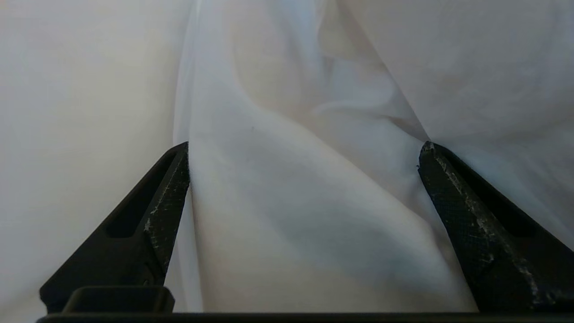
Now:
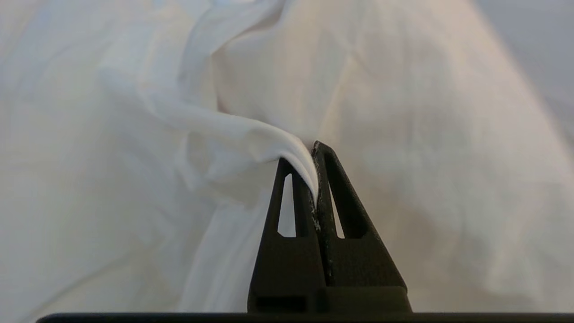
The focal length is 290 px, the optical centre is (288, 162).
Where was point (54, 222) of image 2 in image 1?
[63, 136]
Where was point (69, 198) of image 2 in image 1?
[89, 97]
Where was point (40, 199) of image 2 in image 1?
[39, 91]
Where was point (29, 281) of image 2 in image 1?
[19, 235]
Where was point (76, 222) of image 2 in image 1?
[100, 141]
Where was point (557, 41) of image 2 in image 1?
out of view
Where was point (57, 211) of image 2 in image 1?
[68, 117]
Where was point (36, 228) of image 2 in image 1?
[32, 142]
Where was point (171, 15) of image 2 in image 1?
out of view
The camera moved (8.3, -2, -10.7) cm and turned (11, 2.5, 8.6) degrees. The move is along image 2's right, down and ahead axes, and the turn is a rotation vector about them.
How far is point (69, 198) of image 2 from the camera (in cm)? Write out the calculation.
In image 1: (89, 97)
Lens distortion: small
With the camera's turn undone = (89, 97) rotated by (-11, -2.5, -8.6) degrees = (69, 184)
Disparity in y = 184 − 198 = -14 px
Pixels from centre = 184 − 162 = 22 px
Depth = (focal length × move down − pixels from centre × move ahead) / disparity = (290 × (-2) − 22 × (-10.7)) / (-14) = (-580 − (-235.4)) / (-14) = -344.6 / (-14) = 24.6 cm
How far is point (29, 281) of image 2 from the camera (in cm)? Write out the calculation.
In image 1: (19, 235)
Lens distortion: small
With the camera's turn undone = (19, 235) rotated by (-11, -2.5, -8.6) degrees = (-11, 350)
Disparity in y = 350 − 281 = 69 px
Pixels from centre = 350 − 162 = 188 px
Depth = (focal length × move down − pixels from centre × move ahead) / disparity = (290 × (-2) − 188 × (-10.7)) / 69 = (-580 − (-2011.6)) / 69 = 1431.6 / 69 = 20.7 cm
